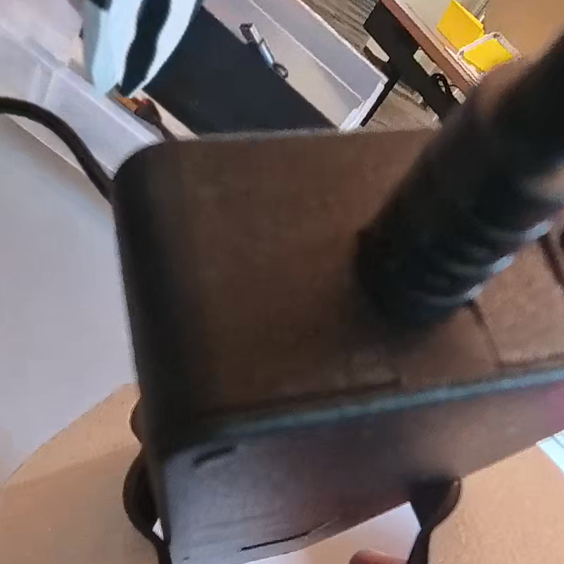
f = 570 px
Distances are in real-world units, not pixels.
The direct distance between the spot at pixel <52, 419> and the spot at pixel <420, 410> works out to 21.0 cm.
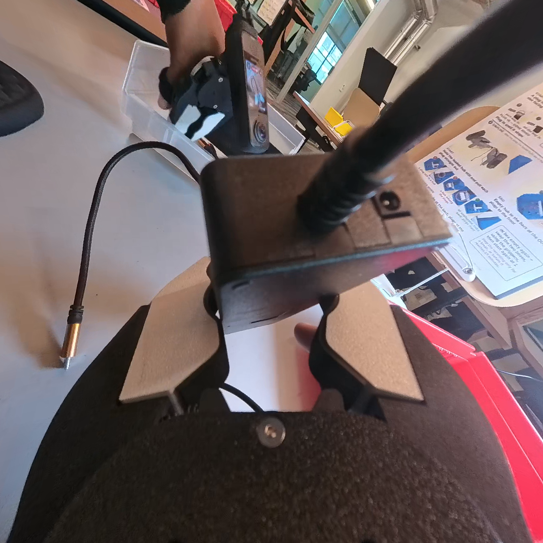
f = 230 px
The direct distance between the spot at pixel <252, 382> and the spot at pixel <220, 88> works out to 33.5 cm.
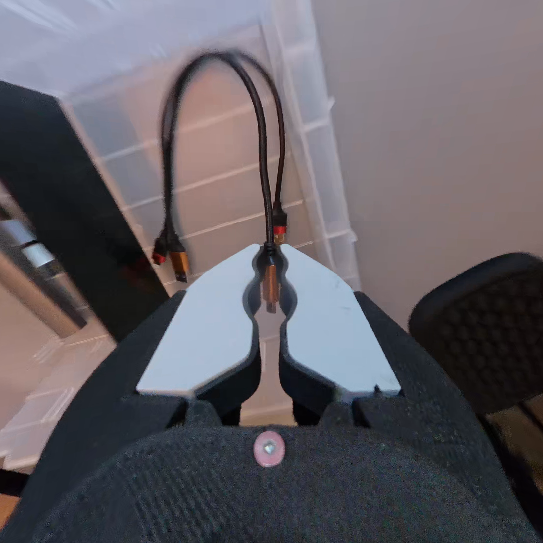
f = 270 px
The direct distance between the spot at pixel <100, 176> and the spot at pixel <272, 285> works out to 14.6 cm.
